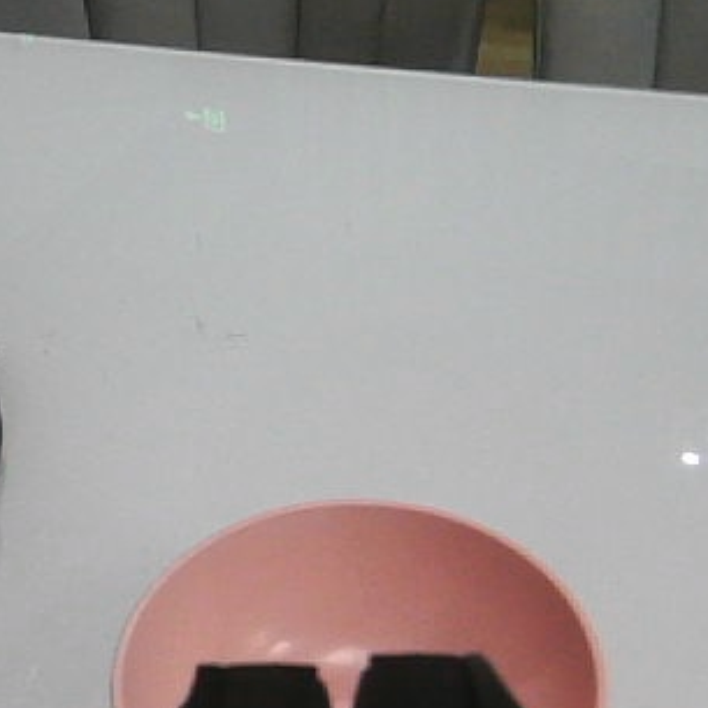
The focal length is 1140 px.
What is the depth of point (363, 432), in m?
0.494
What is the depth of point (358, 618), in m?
0.375
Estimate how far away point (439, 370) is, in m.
0.533
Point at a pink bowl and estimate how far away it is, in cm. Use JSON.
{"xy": [326, 586], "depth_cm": 37.4}
